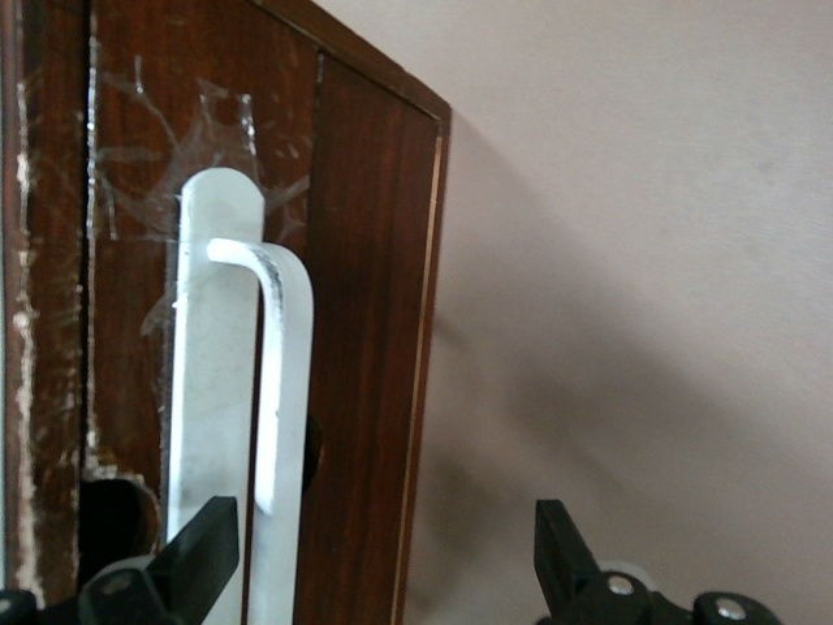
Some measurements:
- fingertip-to-long white bar handle at (266,417) lateral offset: left 0.031 meters
- Vertical end effector aim correction toward the long white bar handle at (266,417) (wrist cam): up
